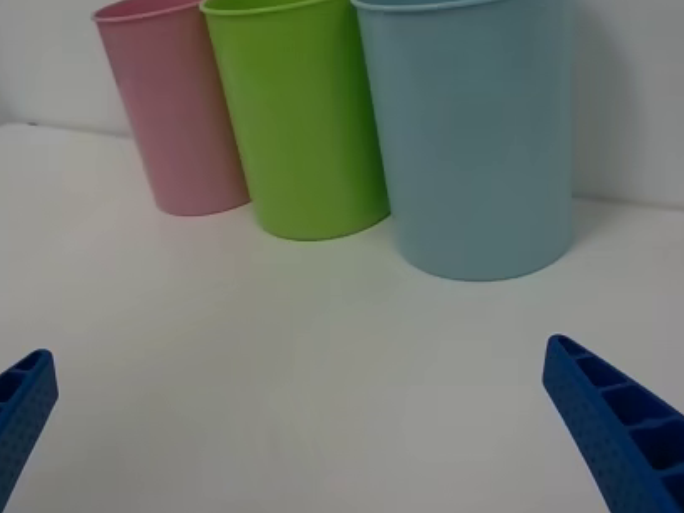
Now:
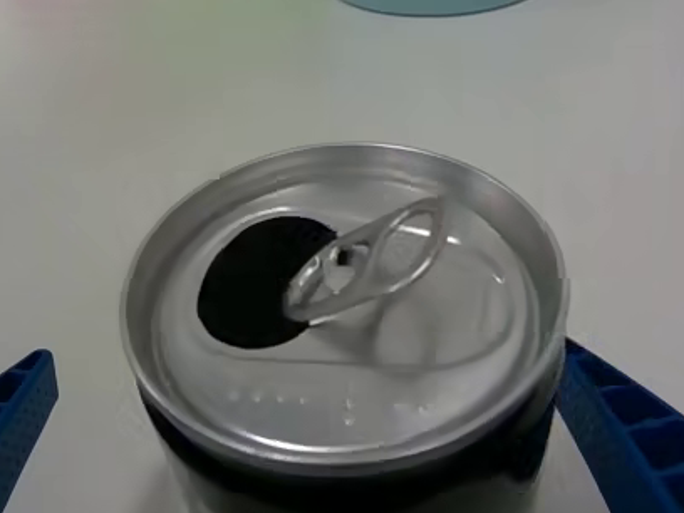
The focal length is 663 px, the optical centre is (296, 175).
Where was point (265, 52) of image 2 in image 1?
[345, 311]
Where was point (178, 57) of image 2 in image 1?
[283, 311]
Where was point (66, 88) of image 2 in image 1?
[204, 335]
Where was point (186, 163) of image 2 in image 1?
[286, 415]
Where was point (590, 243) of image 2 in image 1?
[544, 509]
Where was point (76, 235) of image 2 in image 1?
[214, 471]
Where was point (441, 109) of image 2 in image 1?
[463, 379]
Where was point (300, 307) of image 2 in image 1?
out of view
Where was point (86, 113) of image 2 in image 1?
[219, 361]
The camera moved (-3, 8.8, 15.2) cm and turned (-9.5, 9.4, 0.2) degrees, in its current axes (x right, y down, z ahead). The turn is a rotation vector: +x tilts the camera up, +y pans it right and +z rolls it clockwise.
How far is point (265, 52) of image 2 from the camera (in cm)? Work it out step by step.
Same point in image 1: (345, 311)
Lens distortion: small
Without the rotation = (345, 311) rotated by (9.5, -9.4, -0.2) degrees = (236, 199)
Disparity in y = 199 - 52 = 147 px
Pixels from centre = 199 - 175 = 24 px
Depth = (focal length * move down - pixels from centre * move ahead) / disparity = (663 * 8.8 - 24 * 15.2) / 147 = (5834.4 - 364.8) / 147 = 5469.6 / 147 = 37.2 cm
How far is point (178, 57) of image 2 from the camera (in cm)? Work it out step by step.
Same point in image 1: (283, 311)
Lens distortion: small
Without the rotation = (283, 311) rotated by (9.5, -9.4, -0.2) degrees = (174, 201)
Disparity in y = 201 - 57 = 144 px
Pixels from centre = 201 - 175 = 26 px
Depth = (focal length * move down - pixels from centre * move ahead) / disparity = (663 * 8.8 - 26 * 15.2) / 144 = (5834.4 - 395.2) / 144 = 5439.2 / 144 = 37.8 cm
